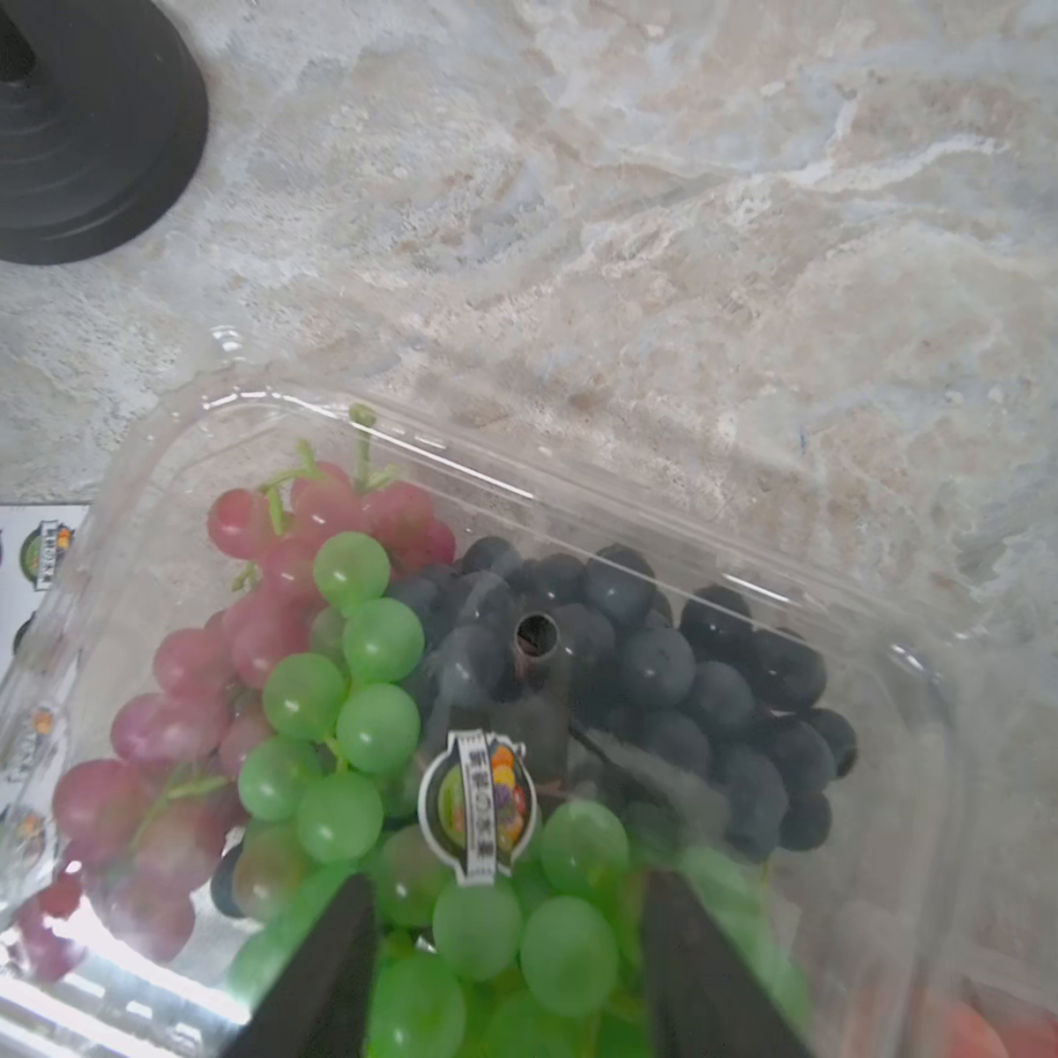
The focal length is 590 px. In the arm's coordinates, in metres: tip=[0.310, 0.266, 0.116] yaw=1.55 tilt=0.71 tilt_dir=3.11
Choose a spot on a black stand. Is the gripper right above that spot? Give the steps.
Black stand: pixel (48, 122)
Spot straight below the gripper: (509, 882)
Error right in the image ~ -0.169 m
Error up in the image ~ 0.222 m
Image right, in the arm's axes = (cos(yaw), sin(yaw)) = (cos(1.55), sin(1.55)) = (0.021, 1.000)
Image up, in the arm's axes = (-sin(yaw), cos(yaw)) = (-1.000, 0.021)
Move = error right * image right + error up * image up = -0.169 * (0.021, 1.000) + 0.222 * (-1.000, 0.021) = (-0.226, -0.164) m
Goal = tip + move = (0.310, 0.266) + (-0.226, -0.164) = (0.084, 0.102) m
Distance to move = sqrt((-0.226)**2 + (-0.164)**2) = 0.279 m
Lined up (within 0.02 m)? 0.279 >= 0.02, so no
